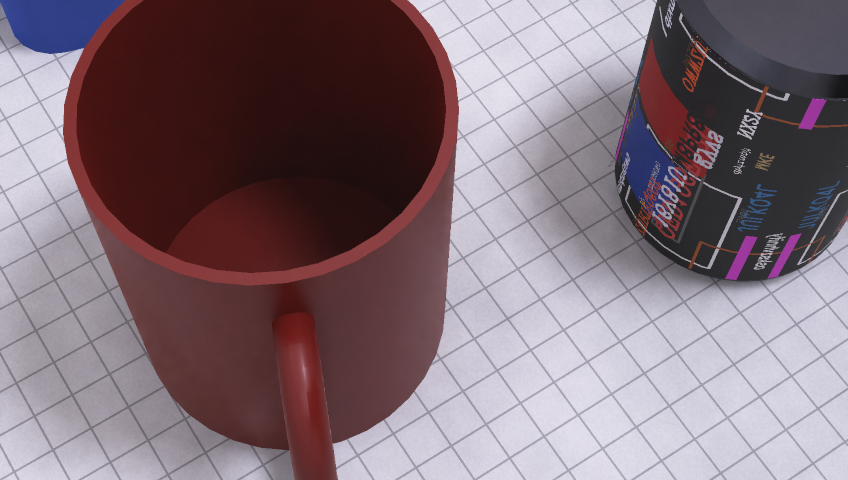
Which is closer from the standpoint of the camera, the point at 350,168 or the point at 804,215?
the point at 804,215

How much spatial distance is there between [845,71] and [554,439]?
0.137 metres

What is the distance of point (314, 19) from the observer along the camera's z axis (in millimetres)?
360

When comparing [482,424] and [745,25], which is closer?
[745,25]

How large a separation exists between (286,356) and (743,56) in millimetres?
130

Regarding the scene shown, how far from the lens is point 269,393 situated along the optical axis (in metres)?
0.359

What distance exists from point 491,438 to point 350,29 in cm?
12.6

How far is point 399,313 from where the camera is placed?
0.346m

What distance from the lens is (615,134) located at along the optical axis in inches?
17.69

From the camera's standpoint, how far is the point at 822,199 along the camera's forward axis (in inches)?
14.90

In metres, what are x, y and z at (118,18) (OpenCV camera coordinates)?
(-0.073, -0.053, 0.332)

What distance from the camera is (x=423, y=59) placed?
33.9 cm

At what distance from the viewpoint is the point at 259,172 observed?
430 mm

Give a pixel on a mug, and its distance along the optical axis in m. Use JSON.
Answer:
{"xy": [270, 189], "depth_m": 0.434}

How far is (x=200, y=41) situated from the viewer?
36.2 centimetres

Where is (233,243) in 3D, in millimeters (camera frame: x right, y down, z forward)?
(-58, 1, 425)

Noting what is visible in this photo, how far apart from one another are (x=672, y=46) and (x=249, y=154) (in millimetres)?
135

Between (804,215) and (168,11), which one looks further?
(804,215)
